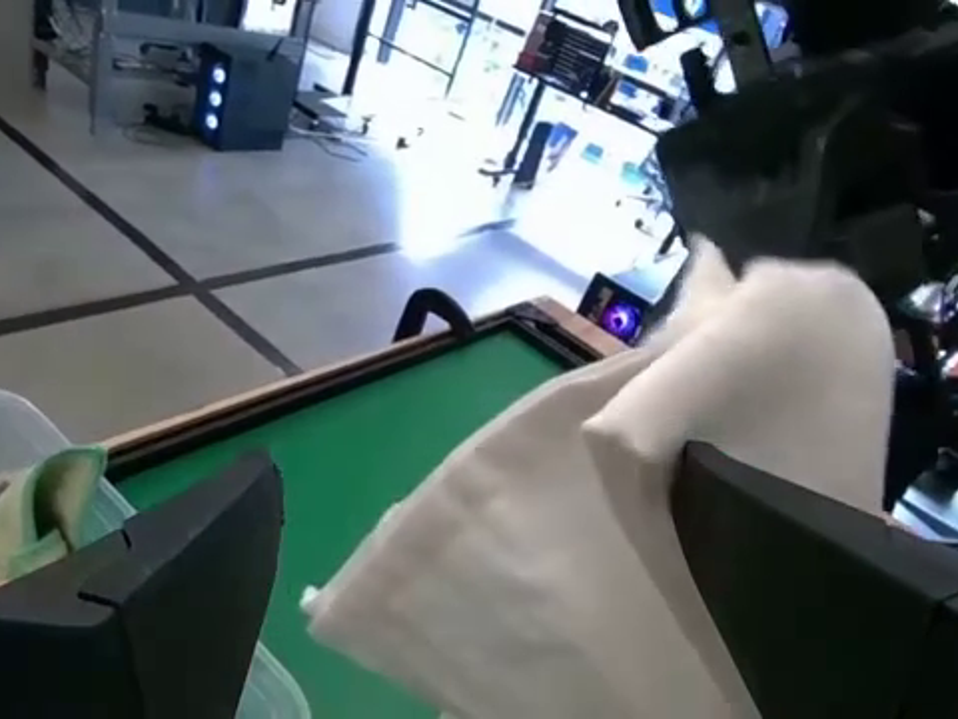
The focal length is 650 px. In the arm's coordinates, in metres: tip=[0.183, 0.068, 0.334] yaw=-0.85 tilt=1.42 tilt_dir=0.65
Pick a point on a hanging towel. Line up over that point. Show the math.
Hanging towel: pixel (573, 498)
Where the gripper would land: (434, 554)
Offset right in the image ≈ 0.020 m
Offset up in the image ≈ 0.005 m
Image right, in the arm's axes = (cos(yaw), sin(yaw)) = (cos(-0.85), sin(-0.85)) = (0.660, -0.751)
Image up, in the arm's axes = (-sin(yaw), cos(yaw)) = (0.751, 0.660)
Move = offset right · image right + offset up · image up = 0.020 · (0.660, -0.751) + 0.005 · (0.751, 0.660) = (0.017, -0.012) m
Target = tip + move = (0.183, 0.068) + (0.017, -0.012) = (0.200, 0.056) m
Distance to move = √(0.017² + (-0.012)²) = 0.021 m
Lined up before the move (within 0.02 m)? 0.021 ≥ 0.02, so no
